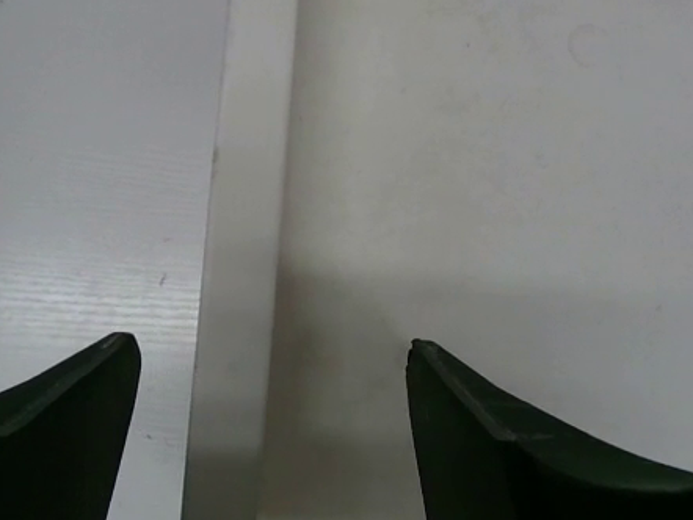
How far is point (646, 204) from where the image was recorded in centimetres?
17.7

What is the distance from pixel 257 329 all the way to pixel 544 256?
8.6 cm

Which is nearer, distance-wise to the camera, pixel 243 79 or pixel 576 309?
pixel 243 79

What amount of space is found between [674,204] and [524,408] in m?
0.108

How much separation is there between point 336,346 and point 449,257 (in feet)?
0.125

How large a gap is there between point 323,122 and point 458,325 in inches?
2.50

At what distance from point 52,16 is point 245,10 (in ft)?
1.107

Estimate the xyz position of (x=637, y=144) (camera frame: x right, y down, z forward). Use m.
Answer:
(0.080, -0.032, 0.179)

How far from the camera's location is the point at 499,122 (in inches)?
6.78

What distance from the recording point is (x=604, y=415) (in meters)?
0.167

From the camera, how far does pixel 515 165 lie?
0.562 feet

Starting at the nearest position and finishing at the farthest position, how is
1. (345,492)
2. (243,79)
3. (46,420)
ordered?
(46,420) < (243,79) < (345,492)

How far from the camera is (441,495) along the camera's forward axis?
115mm

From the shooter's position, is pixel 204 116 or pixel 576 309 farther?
pixel 204 116

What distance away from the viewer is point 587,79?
0.178 metres

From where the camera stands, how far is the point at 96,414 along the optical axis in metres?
0.113

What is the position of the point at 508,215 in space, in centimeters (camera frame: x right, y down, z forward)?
(4.3, -1.2, 16.9)

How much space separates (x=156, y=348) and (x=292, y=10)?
293mm

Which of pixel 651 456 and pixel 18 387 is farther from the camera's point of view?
pixel 651 456

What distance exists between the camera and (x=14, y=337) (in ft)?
1.204

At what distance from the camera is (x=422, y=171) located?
0.167 m

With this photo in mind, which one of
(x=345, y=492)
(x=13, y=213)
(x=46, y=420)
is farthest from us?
(x=13, y=213)

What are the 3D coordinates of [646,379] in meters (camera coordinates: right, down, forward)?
(0.080, 0.032, 0.170)
